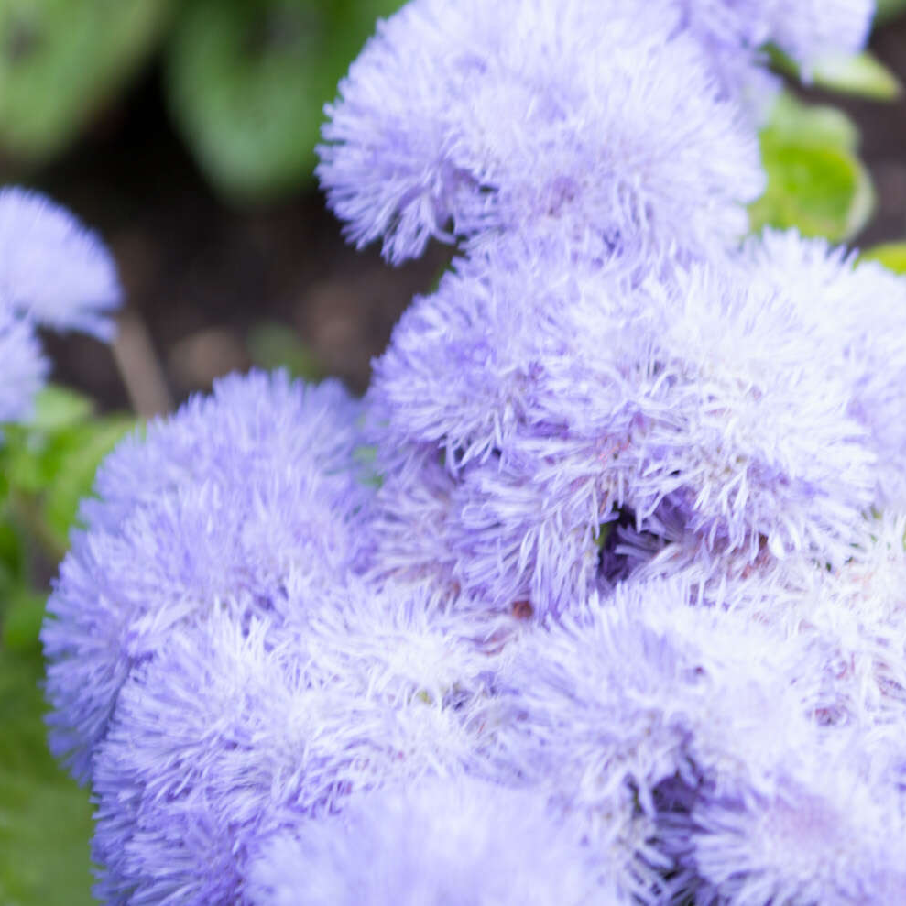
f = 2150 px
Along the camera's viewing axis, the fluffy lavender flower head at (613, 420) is 147 millimeters out.
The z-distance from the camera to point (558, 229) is 154 millimeters.
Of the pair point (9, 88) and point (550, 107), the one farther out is point (9, 88).
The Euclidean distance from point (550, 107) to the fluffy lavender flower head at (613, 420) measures 24 millimeters.
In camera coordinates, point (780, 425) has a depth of 146 millimeters.
